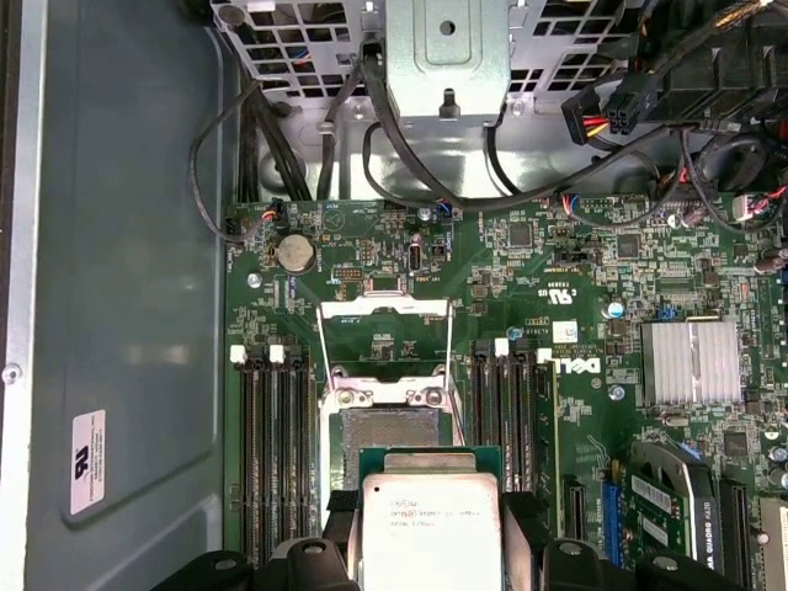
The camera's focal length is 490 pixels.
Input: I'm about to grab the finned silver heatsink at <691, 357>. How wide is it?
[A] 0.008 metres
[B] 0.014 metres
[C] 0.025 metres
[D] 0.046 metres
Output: D
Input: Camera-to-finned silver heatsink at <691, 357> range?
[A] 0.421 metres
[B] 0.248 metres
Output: B
